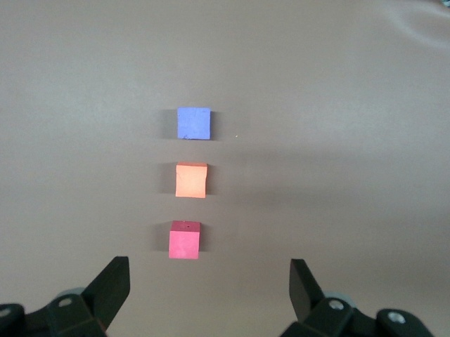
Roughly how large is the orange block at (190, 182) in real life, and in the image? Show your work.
True span ≈ 6.7 cm
Edges: (190, 196), (192, 162)
Span in the image = √((192 - 190)² + (196 - 162)²) = 34 px
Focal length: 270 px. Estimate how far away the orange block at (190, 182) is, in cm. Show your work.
Distance from the camera = focal length × true span / span in the image = 270 × 6.7 / 34 = 53.2 cm
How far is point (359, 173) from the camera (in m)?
0.628
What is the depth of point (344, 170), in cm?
62.3
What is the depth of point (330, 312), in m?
0.101
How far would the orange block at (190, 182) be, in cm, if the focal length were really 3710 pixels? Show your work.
Distance from the camera = focal length × true span / span in the image = 3710 × 6.7 / 34 = 731.1 cm
